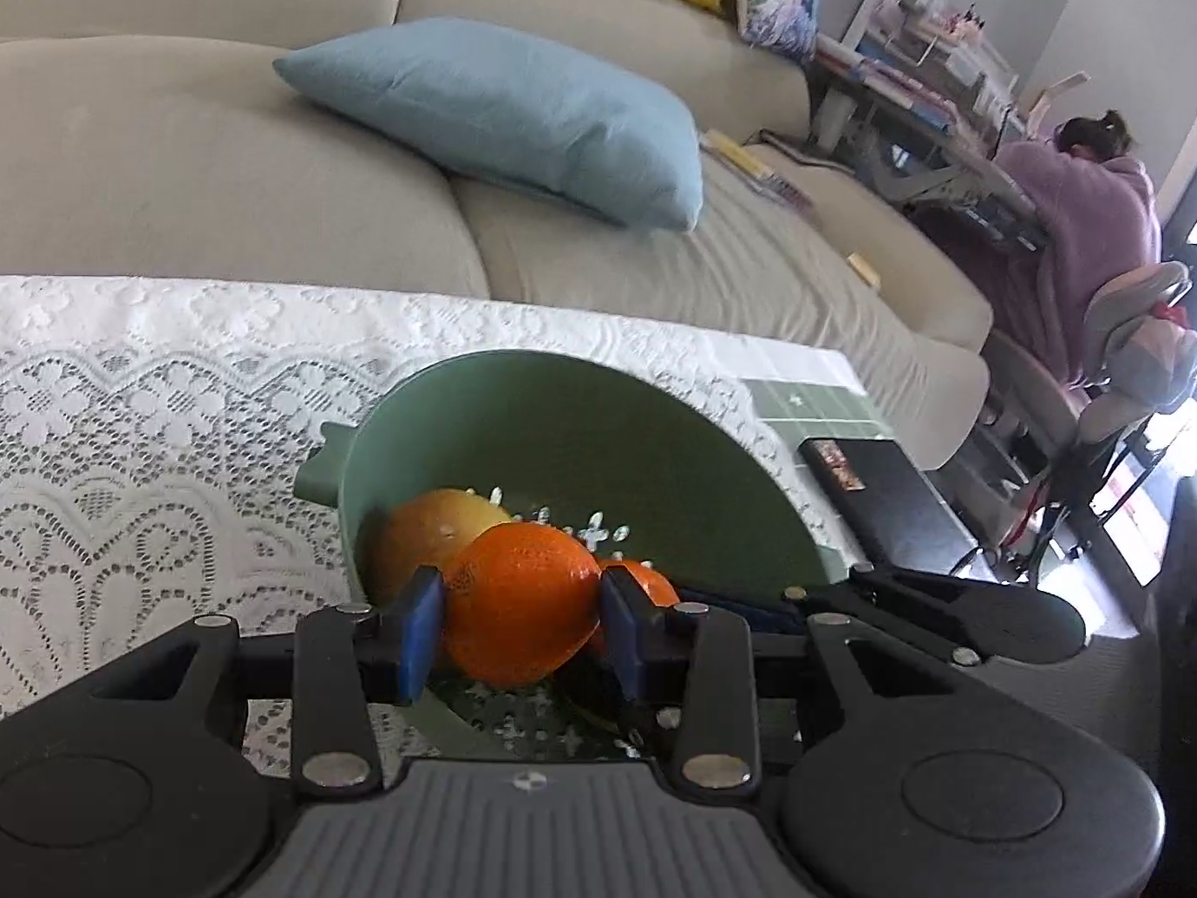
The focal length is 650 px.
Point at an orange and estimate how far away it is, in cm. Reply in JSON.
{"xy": [522, 590], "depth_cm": 14.4}
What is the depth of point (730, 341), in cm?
57.2
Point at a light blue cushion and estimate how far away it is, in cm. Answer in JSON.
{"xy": [513, 108], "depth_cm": 56.9}
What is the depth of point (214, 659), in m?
0.080
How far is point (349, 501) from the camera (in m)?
0.201
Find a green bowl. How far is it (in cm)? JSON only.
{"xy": [575, 437], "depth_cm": 31.3}
